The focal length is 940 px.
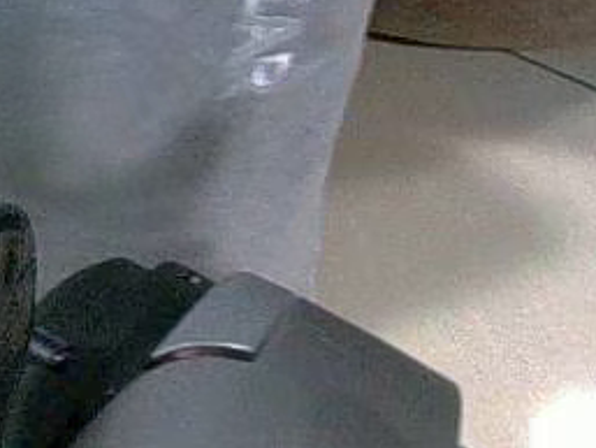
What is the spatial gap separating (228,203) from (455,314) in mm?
222

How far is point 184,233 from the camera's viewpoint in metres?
0.321

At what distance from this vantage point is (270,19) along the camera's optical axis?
0.252 m

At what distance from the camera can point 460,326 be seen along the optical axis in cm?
49.8

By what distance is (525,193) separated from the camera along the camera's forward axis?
0.542 m

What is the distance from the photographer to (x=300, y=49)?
0.882 ft

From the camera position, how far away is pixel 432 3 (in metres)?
0.484

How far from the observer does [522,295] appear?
0.511 m

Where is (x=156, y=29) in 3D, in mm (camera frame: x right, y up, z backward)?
(-38, 52, -244)

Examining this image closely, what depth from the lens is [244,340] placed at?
152 millimetres

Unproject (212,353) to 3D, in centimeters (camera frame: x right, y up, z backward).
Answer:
(-1.4, -2.0, -14.9)

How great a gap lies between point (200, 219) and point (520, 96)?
1.034 feet

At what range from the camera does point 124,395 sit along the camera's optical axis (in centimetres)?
14.3

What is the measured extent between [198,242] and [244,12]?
10.5 cm

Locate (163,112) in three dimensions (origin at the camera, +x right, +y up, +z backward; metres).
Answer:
(-0.040, 0.033, -0.270)
